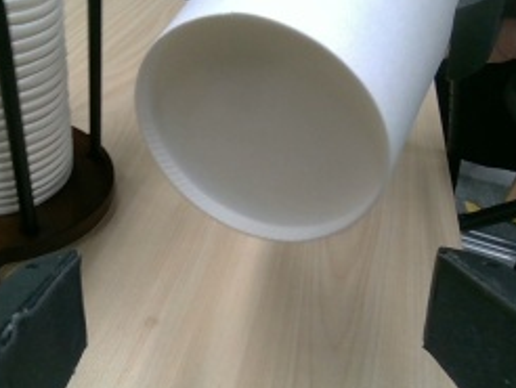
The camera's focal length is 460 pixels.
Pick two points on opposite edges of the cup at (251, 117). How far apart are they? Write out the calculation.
True span ≈ 5.7 cm
Opposite edges: (139, 117), (414, 117)
Apparent span = 414 − 139 = 275 px
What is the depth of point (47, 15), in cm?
17.0
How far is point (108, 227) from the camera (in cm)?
23.4
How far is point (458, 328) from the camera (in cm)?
8.5
